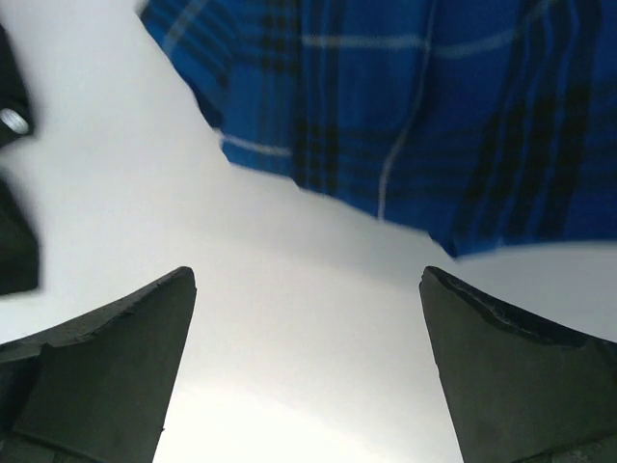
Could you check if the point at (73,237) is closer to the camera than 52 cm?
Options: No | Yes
Yes

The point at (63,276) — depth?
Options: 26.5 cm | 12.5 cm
26.5 cm

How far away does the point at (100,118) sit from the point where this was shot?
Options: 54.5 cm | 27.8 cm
27.8 cm

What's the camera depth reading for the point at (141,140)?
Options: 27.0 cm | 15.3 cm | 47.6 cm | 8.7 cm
27.0 cm

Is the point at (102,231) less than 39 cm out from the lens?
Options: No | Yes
Yes

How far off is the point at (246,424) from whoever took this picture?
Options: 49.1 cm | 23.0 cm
23.0 cm

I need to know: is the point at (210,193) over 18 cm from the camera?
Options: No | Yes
Yes

